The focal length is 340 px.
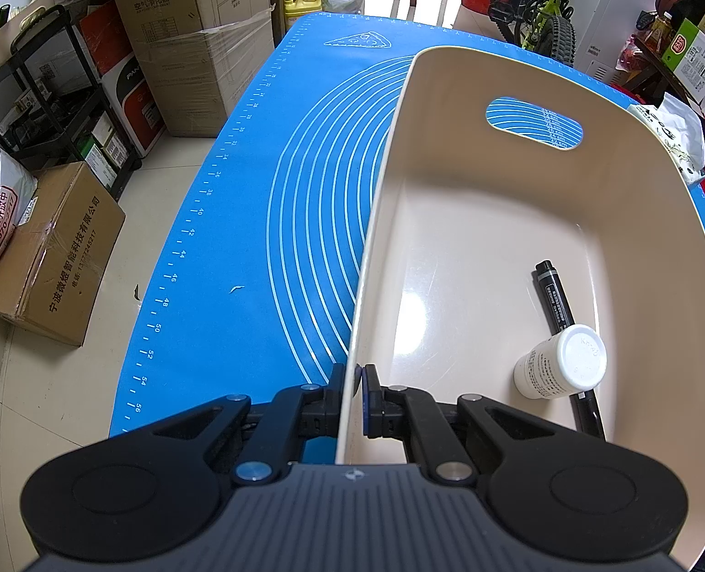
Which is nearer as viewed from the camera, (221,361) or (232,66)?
(221,361)

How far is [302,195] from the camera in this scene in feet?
0.86

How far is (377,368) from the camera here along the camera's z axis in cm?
20.5

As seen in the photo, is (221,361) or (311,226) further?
(311,226)

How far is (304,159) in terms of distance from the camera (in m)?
0.28

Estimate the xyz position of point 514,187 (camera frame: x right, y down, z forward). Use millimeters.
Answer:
(136, -84, 257)

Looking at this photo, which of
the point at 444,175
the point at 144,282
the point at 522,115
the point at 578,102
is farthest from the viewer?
the point at 144,282

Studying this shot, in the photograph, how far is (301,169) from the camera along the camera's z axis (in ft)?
0.89

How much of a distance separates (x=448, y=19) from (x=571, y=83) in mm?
1824

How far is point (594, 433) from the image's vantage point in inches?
6.99

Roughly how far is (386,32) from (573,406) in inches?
19.65

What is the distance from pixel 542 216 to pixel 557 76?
126 mm

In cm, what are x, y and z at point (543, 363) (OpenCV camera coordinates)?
(10.7, 4.3, 16.7)

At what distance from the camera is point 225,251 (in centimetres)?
23.9

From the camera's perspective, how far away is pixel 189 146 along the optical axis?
0.90 meters

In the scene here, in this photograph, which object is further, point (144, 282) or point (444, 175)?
point (144, 282)

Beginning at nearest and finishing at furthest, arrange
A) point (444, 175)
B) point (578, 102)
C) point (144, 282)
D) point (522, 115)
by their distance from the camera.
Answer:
point (578, 102)
point (444, 175)
point (522, 115)
point (144, 282)

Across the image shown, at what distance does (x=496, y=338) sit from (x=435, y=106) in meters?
0.17

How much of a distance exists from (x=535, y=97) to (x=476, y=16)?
6.753 feet

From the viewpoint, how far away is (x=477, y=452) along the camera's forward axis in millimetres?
73

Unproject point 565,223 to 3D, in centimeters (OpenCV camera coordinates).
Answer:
(18.8, -5.6, 25.7)

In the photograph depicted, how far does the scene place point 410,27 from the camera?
0.40 m

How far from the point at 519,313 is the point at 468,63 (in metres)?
0.18
